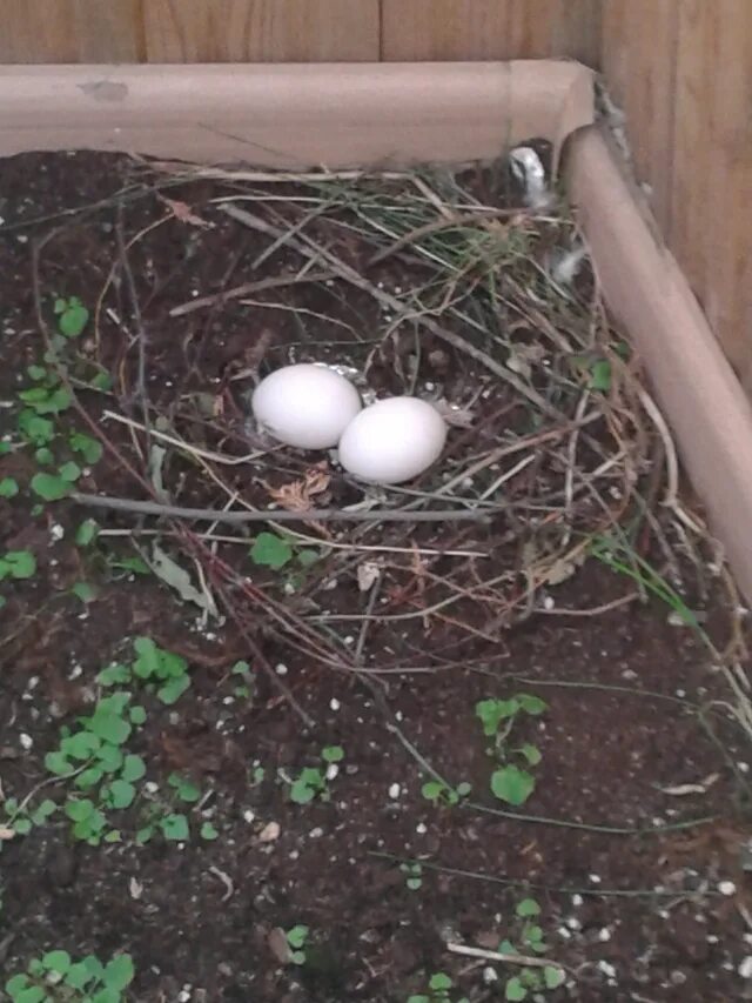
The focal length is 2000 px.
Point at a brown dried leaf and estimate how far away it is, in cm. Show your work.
Location: (302, 489)
Edges: (279, 503), (329, 474)
Span in the image = √((329 - 279)² + (503 - 474)²) = 58 px
Physical span ≈ 2.0 cm
Distance = focal length × physical span / span in the image = 2000 × 2.0 / 58 = 69.0 cm
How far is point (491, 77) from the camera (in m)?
0.774
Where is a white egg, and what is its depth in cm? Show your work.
Location: (306, 406)
Edges: (250, 402), (360, 409)
Span in the image = √((360 - 250)² + (409 - 402)²) = 110 px
Physical span ≈ 3.8 cm
Distance = focal length × physical span / span in the image = 2000 × 3.8 / 110 = 69.1 cm
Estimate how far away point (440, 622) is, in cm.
67.3
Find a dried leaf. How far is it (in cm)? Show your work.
Location: (178, 579)
Edges: (152, 547), (212, 612)
Span in the image = √((212 - 152)² + (612 - 547)²) = 88 px
Physical span ≈ 3.0 cm
Distance = focal length × physical span / span in the image = 2000 × 3.0 / 88 = 68.2 cm
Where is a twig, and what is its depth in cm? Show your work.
Location: (277, 513)
Edges: (69, 495), (489, 520)
Span in the image = √((489 - 69)² + (520 - 495)²) = 421 px
Physical span ≈ 14.3 cm
Distance = focal length × physical span / span in the image = 2000 × 14.3 / 421 = 67.9 cm
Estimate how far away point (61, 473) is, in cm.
69.5
